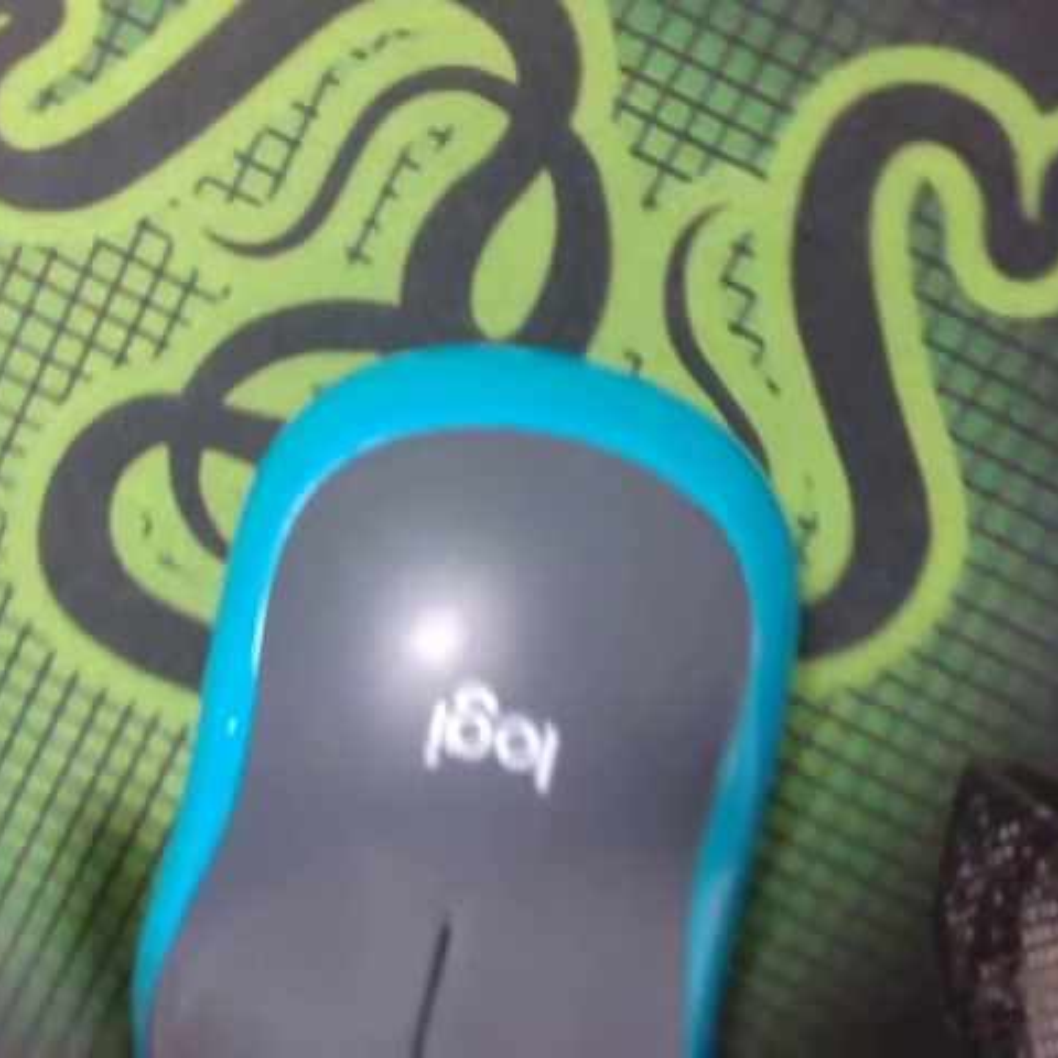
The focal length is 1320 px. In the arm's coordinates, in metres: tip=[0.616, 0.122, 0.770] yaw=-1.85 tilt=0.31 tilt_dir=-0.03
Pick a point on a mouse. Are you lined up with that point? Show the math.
Mouse: at (483, 748)
Going straight down, the gripper lands at: (422, 871)
Offset right in the image ≈ 0.006 m
Offset up in the image ≈ 0.012 m
Image right, in the arm's axes = (cos(yaw), sin(yaw)) = (cos(-1.85), sin(-1.85)) = (-0.276, -0.961)
Image up, in the arm's axes = (-sin(yaw), cos(yaw)) = (0.961, -0.276)
Move = offset right × image right + offset up × image up = 0.006 × (-0.276, -0.961) + 0.012 × (0.961, -0.276) = (0.010, -0.009) m
Target = tip + move = (0.616, 0.122) + (0.010, -0.009) = (0.626, 0.113) m
Length of the move = √(0.010² + (-0.009)²) = 0.013 m
Lined up (within 0.02 m)? 0.013 < 0.02, so yes
